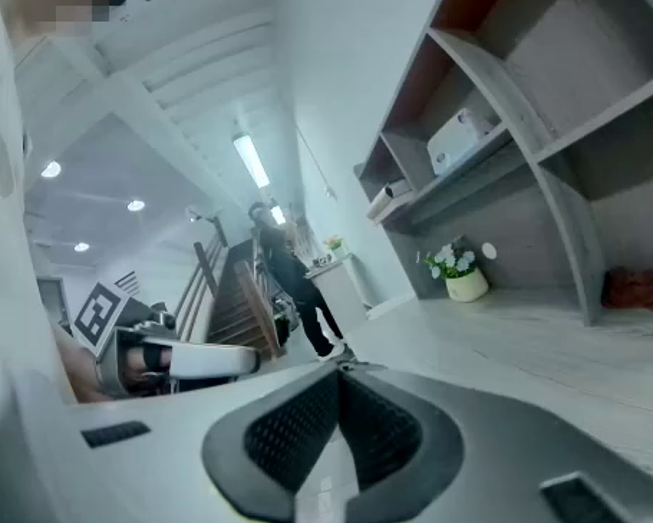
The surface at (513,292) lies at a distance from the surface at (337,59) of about 1.11 m.
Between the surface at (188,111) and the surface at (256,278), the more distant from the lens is the surface at (256,278).
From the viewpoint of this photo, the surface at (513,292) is 0.45 m away.
